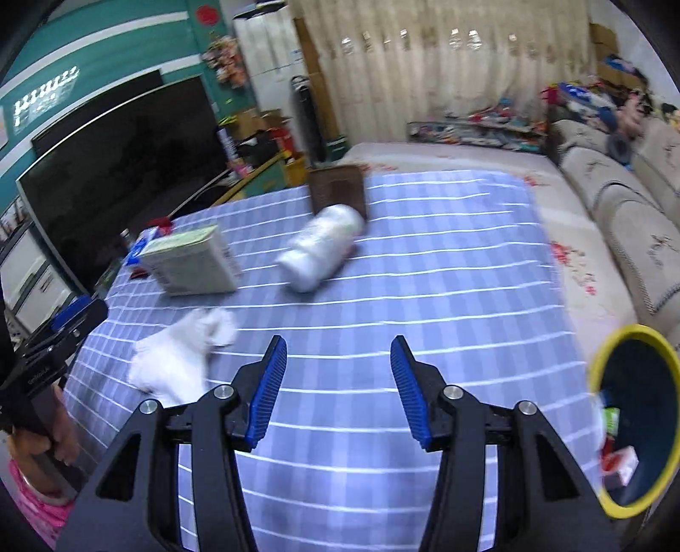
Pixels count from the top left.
Input: what depth is the bottle @ (318, 255) at
Reply in plain English.
Output: Somewhere near 22.3cm.
Input: depth from camera for point (226, 326)
Reply in plain English.
Output: About 23.0cm.
Input: Checking: how far is the bottle @ (318, 255) from point (226, 326)? Reply in plain English.
Output: Looks like 11.1cm.
Input: distance from camera to point (489, 202)? Reply in plain English.
Output: 26.6cm or so.
Input: Is point (233, 278) less than 46cm out from the lens? Return a boolean.
Output: True
Input: Distance, point (258, 387) to point (233, 278)? Reply in plain English.
Output: The distance is about 19.6cm.
Input: distance camera point (258, 387)
Reply in plain English.
Output: Roughly 8.1cm.
